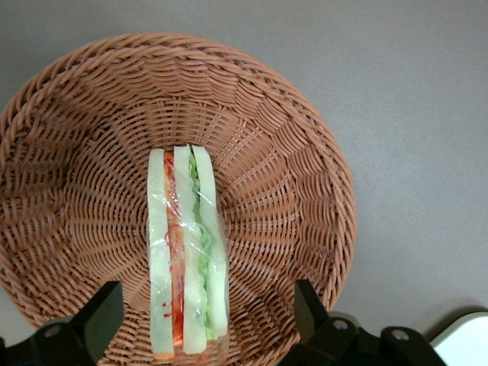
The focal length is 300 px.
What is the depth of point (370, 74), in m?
0.248
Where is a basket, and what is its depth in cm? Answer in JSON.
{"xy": [123, 97], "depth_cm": 23.5}
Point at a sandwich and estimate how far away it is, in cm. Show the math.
Position in the image: (188, 271)
Edge pixels: (149, 253), (225, 251)
Size in the image = sqrt((225 - 149)^2 + (253 - 251)^2) = 76 px
True size ≈ 4.8 cm
Distance from the camera = focal length * true size / size in the image = 300 * 4.8 / 76 = 18.9 cm
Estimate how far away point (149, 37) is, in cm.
19.5
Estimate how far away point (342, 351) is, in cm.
9.0
